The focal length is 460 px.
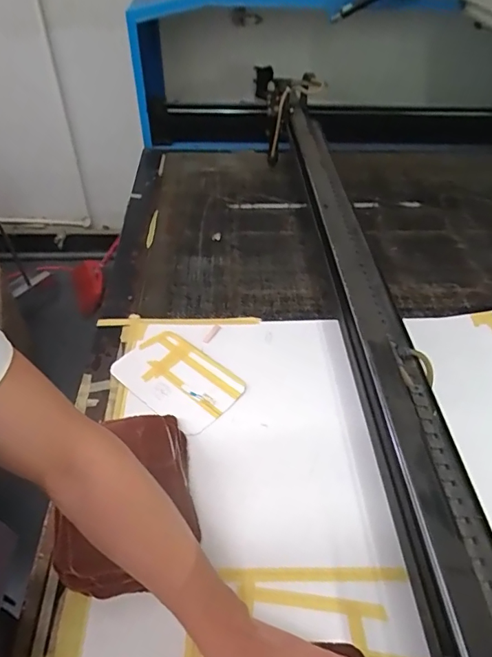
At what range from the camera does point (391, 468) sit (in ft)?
1.567

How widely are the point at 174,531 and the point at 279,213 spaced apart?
0.797 meters

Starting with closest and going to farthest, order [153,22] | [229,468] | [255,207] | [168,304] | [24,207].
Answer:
[229,468]
[168,304]
[255,207]
[153,22]
[24,207]

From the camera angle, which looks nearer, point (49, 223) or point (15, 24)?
point (15, 24)

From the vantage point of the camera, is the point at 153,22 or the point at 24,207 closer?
the point at 153,22

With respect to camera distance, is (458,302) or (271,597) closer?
(271,597)

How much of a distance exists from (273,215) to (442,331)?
17.81 inches

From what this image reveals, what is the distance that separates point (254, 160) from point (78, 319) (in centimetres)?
95.9

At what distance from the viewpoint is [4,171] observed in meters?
1.819

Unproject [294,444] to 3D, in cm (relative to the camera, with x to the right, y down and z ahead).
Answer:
(6.8, 16.3, 64.9)

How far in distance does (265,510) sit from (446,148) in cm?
113.0

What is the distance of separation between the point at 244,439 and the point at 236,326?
227mm

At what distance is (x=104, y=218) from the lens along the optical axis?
191.7 centimetres

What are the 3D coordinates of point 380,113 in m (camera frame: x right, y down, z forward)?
(0.361, -0.574, 1.260)

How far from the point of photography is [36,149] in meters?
1.783

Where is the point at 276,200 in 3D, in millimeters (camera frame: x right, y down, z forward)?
(70, -298, 1093)

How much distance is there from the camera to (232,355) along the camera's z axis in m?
0.765

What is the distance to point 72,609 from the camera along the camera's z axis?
1.629 ft

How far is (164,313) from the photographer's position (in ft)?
2.743

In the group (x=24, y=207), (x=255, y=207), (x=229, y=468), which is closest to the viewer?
(x=229, y=468)

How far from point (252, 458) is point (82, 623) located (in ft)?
0.899

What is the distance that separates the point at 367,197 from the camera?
3.645 feet

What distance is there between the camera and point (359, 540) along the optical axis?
1.869 ft
